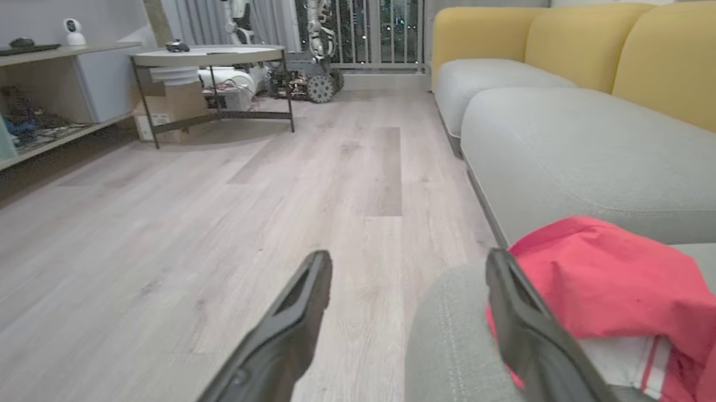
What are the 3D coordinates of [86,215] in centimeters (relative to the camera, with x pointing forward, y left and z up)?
(153.5, 98.1, -5.4)

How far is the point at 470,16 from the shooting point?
2.687m

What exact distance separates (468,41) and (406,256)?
2.187 m

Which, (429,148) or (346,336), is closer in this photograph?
(346,336)

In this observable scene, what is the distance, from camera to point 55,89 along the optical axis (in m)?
2.024

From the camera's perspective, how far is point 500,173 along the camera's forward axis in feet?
3.454

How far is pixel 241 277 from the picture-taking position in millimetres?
1100

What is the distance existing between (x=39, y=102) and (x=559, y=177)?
7.903ft

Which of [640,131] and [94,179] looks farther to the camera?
[94,179]

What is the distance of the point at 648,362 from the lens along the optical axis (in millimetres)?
268

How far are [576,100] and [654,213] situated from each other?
778 mm

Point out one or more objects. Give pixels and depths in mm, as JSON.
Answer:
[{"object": "clothing", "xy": [624, 293], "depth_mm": 272}]

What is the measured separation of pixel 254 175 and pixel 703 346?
1733 mm

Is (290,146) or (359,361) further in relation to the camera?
(290,146)

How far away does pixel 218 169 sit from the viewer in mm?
1912

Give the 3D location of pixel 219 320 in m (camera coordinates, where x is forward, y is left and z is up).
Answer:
(0.955, 0.317, -0.280)

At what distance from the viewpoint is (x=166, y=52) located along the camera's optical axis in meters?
2.407

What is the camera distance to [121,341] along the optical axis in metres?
0.916
